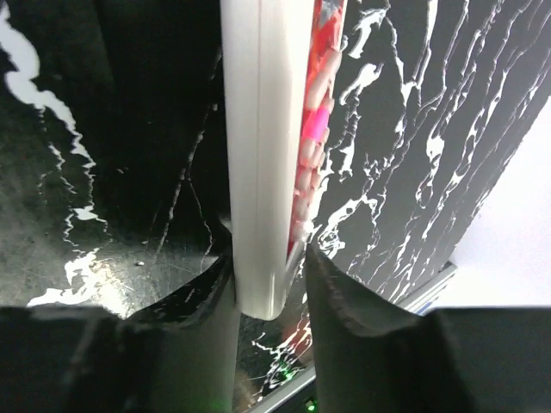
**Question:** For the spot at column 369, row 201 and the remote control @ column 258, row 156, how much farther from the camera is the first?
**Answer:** 11.6 cm.

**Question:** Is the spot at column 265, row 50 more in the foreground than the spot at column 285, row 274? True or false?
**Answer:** True.

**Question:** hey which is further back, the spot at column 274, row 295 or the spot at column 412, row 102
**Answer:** The spot at column 412, row 102.

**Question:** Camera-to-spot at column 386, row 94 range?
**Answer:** 15.2 cm.

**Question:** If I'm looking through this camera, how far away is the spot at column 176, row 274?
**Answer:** 13.7 cm.

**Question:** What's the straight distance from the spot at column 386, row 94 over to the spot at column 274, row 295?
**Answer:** 10.2 cm.

